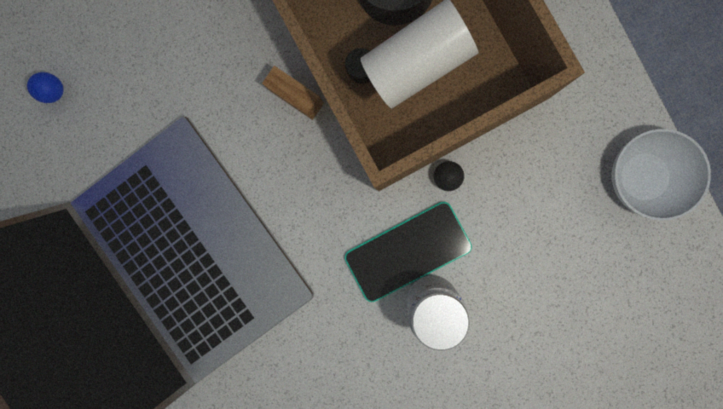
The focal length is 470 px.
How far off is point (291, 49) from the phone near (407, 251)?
The actual distance between the phone near (407, 251) and point (291, 49) is close to 32 centimeters.

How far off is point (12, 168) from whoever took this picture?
The photo places point (12, 168) at a depth of 68 centimeters.

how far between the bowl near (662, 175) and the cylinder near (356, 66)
The vector from the bowl near (662, 175) to the cylinder near (356, 66) has a length of 42 centimeters.

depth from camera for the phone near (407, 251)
Seen from the camera, the phone near (407, 251) lies at a depth of 63 centimeters.

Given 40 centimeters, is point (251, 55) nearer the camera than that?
No.

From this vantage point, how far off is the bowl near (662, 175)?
From where the picture was taken, the bowl near (662, 175) is about 61 centimeters away.

